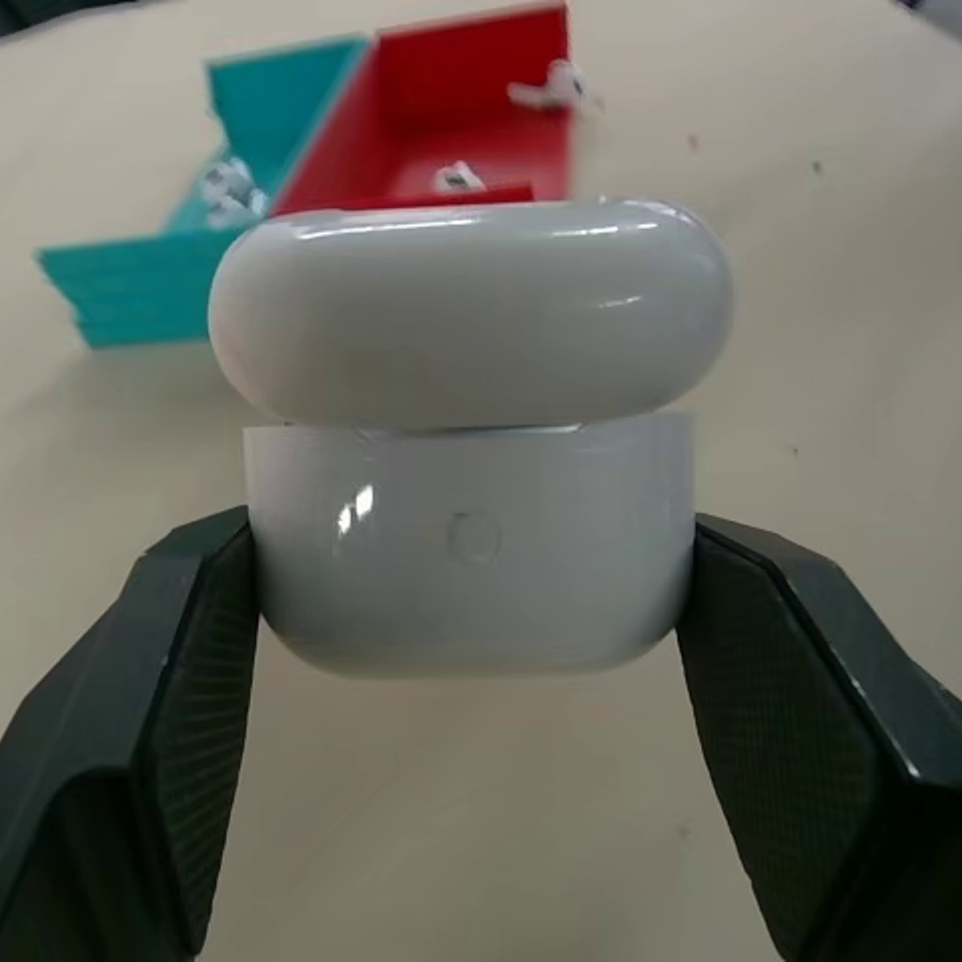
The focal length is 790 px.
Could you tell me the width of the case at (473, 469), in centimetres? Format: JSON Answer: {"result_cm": 2.7}
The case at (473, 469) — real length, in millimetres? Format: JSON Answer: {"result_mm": 49}
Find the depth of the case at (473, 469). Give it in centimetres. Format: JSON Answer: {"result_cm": 8.2}
